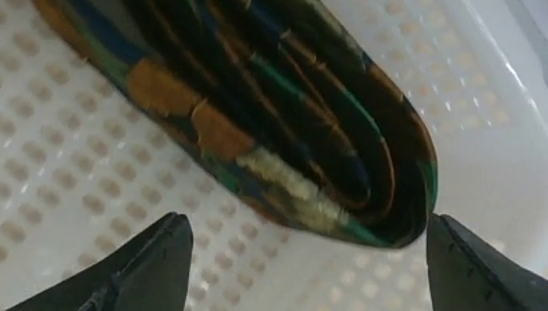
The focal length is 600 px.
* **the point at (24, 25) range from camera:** 234 mm
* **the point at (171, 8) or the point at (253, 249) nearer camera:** The point at (171, 8)
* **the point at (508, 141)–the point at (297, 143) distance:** 88 mm
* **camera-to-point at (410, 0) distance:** 221 mm
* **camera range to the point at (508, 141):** 243 mm
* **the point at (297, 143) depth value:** 238 mm
